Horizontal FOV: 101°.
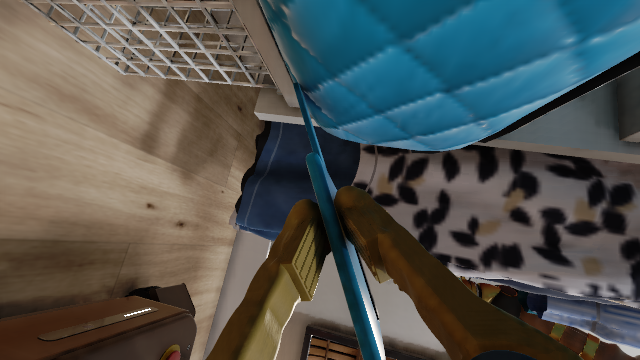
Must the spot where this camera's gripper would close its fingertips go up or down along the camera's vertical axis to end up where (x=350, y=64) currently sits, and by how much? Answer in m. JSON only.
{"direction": "up", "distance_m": 0.078}

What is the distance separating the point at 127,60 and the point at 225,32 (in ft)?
0.57

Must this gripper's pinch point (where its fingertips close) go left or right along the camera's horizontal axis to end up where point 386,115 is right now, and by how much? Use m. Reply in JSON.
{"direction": "right", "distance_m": 0.038}

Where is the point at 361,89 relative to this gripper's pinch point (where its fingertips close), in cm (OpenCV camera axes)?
(1.8, -7.1, 2.0)

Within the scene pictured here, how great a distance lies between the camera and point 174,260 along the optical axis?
666mm

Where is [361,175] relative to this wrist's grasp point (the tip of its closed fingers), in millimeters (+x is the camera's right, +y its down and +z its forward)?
(47, -24, 207)

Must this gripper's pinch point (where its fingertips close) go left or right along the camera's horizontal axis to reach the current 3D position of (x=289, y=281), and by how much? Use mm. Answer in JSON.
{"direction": "left", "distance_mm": 18}

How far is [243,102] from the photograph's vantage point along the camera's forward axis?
0.86 m

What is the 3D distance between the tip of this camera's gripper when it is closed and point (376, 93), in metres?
0.08

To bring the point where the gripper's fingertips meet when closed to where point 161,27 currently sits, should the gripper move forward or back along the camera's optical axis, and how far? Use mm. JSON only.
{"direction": "forward", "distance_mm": 116}

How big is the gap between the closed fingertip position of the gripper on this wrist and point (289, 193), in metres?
0.29

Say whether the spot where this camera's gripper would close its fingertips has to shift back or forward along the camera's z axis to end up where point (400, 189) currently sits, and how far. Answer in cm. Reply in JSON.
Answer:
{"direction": "forward", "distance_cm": 19.9}

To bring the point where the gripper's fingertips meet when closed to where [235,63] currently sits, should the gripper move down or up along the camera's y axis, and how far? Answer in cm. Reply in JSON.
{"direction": "up", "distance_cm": 16.3}

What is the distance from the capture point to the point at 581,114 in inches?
10.13

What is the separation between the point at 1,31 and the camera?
31.6cm

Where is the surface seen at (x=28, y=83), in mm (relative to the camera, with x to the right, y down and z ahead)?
(-383, -127, 347)

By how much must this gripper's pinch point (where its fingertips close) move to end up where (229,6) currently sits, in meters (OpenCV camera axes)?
(-0.078, -0.154, 0.072)

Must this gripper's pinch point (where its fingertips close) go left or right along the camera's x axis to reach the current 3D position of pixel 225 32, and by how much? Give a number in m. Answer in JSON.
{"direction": "left", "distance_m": 0.091}

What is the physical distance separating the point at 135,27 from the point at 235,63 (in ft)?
0.34
